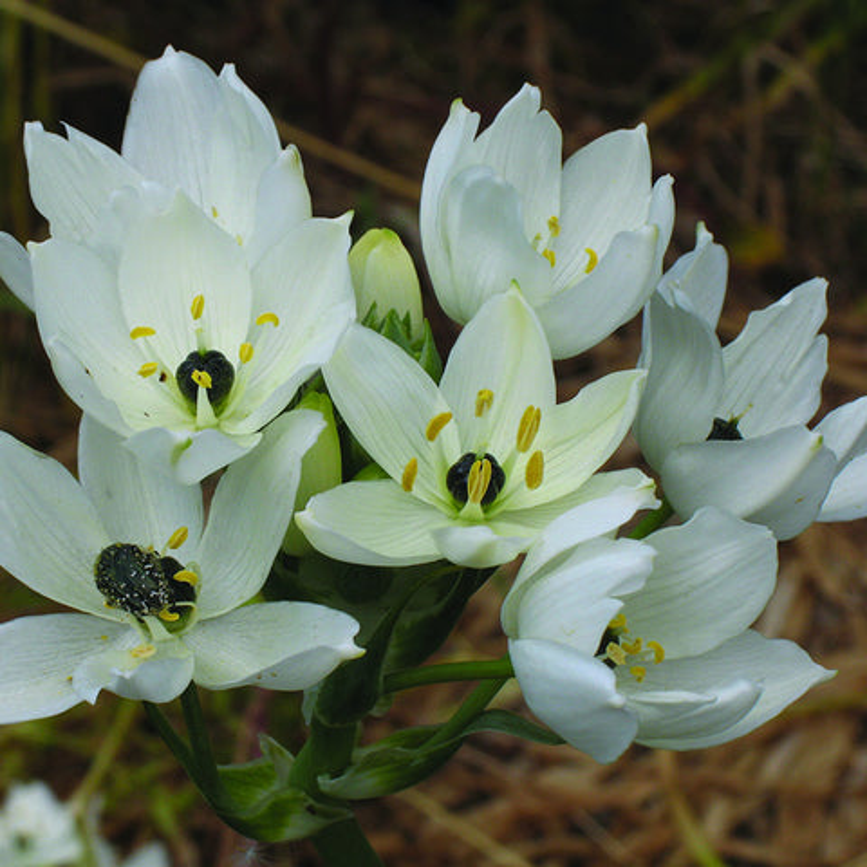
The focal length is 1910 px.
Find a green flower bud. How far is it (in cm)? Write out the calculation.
Pixel: (315, 468)
Edge pixels: (298, 555), (327, 396)
Apparent size = sqrt((327 - 298)^2 + (555 - 396)^2) = 162 px
Real size: about 1.8 cm
Distance = focal length * real size / apparent size = 1910 * 1.8 / 162 = 21.2 cm
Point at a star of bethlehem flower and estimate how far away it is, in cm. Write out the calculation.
Pixel: (466, 445)
Edge pixels: (297, 517), (640, 383)
Apparent size = sqrt((640 - 297)^2 + (517 - 383)^2) = 368 px
Real size: about 4.3 cm
Distance = focal length * real size / apparent size = 1910 * 4.3 / 368 = 22.3 cm
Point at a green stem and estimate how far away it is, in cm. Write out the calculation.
Pixel: (448, 674)
Edge pixels: (383, 681), (512, 667)
Apparent size = sqrt((512 - 383)^2 + (681 - 667)^2) = 130 px
Real size: about 1.5 cm
Distance = focal length * real size / apparent size = 1910 * 1.5 / 130 = 22.0 cm
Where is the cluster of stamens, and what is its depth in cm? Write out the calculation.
Pixel: (203, 362)
Edge pixels: (138, 372), (279, 324)
Apparent size = sqrt((279 - 138)^2 + (372 - 324)^2) = 149 px
Real size: about 1.8 cm
Distance = focal length * real size / apparent size = 1910 * 1.8 / 149 = 23.1 cm
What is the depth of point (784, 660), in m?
0.224
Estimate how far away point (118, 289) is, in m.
0.227
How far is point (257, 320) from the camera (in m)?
0.225
